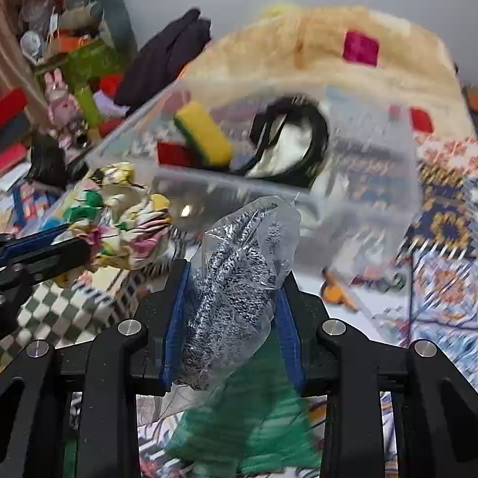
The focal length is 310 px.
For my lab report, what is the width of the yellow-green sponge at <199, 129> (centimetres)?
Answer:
Approximately 3.1 cm.
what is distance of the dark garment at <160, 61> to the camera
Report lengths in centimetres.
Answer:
Approximately 84.7 cm.
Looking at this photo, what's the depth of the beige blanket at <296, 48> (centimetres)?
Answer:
Approximately 66.6 cm.
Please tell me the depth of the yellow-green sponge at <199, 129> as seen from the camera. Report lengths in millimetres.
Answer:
Approximately 276 mm.
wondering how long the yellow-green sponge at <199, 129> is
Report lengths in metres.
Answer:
Approximately 0.069 m.
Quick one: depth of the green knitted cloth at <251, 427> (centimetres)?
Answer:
Approximately 12.4 cm.
